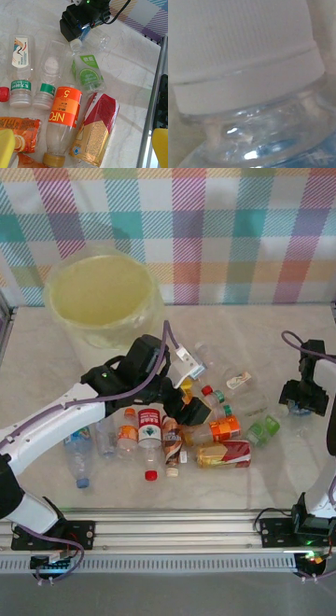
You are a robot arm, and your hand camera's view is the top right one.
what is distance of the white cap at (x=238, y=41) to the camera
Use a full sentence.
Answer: The range from the camera to the white cap at (x=238, y=41) is 3.0 in.
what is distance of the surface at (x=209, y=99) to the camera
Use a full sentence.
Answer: The range from the camera to the surface at (x=209, y=99) is 3.2 in.
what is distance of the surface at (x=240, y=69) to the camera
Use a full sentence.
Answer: The range from the camera to the surface at (x=240, y=69) is 3.1 in.
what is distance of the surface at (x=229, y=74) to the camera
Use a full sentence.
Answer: The range from the camera to the surface at (x=229, y=74) is 3.1 in.
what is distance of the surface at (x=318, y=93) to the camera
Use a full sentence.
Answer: The range from the camera to the surface at (x=318, y=93) is 3.5 in.
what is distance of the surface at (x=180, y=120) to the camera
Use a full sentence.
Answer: The range from the camera to the surface at (x=180, y=120) is 3.9 in.
